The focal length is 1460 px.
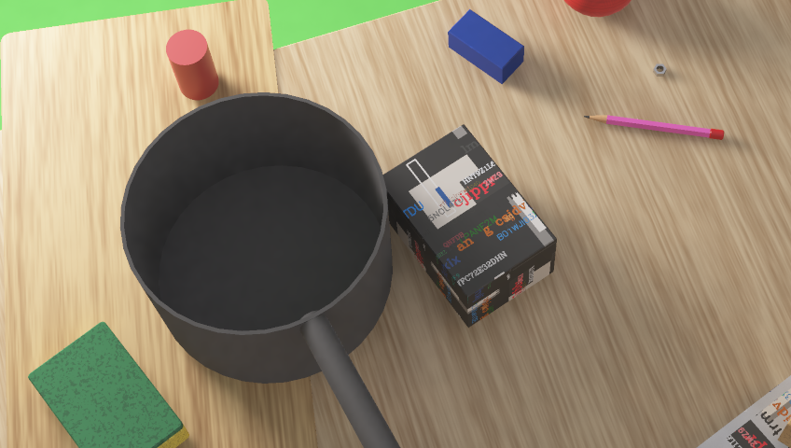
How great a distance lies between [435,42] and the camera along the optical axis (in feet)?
4.176

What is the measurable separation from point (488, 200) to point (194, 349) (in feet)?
0.834

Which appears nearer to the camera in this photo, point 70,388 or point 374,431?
point 374,431

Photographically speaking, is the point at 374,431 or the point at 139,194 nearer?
the point at 374,431

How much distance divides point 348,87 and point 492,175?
0.184m

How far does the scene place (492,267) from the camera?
110.8 centimetres

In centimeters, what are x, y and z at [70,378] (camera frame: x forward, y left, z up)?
(112.4, 25.1, -11.9)

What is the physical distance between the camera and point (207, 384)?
1.149 metres

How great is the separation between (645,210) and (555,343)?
139 millimetres

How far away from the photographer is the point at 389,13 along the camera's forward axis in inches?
91.61

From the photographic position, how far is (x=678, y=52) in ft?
4.115

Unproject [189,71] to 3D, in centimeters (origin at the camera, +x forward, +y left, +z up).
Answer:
(121.7, 17.2, 12.7)

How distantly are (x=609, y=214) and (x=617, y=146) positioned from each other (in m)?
0.064

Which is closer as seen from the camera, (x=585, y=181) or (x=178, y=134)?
(x=178, y=134)

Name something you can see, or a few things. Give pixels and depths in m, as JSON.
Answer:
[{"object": "block", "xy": [486, 46], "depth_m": 1.237}, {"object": "cylinder", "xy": [192, 64], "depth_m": 1.209}]

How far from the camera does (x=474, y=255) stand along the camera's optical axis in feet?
3.653

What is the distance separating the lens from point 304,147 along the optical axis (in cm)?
118.7

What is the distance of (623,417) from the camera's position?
1.119 metres
